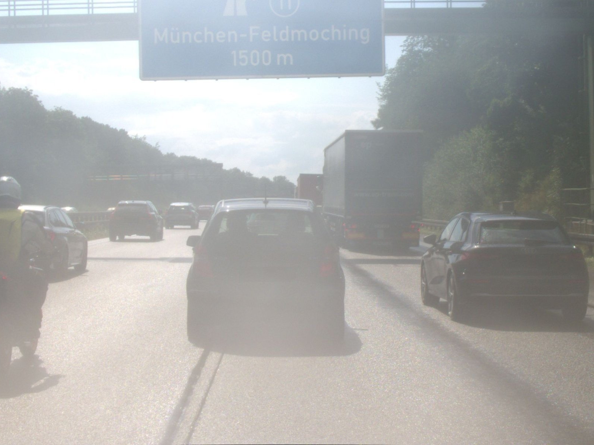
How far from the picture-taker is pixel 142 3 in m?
41.3

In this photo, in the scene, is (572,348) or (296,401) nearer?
(296,401)

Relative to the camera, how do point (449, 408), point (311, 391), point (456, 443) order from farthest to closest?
1. point (311, 391)
2. point (449, 408)
3. point (456, 443)

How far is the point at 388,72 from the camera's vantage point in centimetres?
4140

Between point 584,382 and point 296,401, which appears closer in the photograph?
point 296,401

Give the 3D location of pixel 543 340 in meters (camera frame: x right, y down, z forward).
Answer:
(2.71, 1.29, 14.06)

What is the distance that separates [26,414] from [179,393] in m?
1.40

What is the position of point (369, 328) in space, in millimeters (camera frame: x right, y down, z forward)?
(881, 1278, 15397)

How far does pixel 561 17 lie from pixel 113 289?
963 inches

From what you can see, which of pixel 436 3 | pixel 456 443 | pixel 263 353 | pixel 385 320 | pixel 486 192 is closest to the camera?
pixel 456 443

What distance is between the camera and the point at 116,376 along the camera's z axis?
11.1 m

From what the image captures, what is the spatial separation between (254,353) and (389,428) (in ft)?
14.7

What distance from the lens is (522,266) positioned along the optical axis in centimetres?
1584

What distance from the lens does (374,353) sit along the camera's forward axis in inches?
518

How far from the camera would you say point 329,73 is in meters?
41.4

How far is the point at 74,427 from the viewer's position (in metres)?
8.59

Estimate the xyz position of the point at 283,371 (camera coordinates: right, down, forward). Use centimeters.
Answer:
(-13, 135, 1167)

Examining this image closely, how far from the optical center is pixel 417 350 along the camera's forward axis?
13379mm

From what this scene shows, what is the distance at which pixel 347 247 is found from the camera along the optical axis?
13.6 metres

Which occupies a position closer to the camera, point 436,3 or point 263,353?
point 263,353

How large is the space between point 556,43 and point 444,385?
4055cm

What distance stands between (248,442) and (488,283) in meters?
8.12

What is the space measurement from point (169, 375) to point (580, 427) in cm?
401
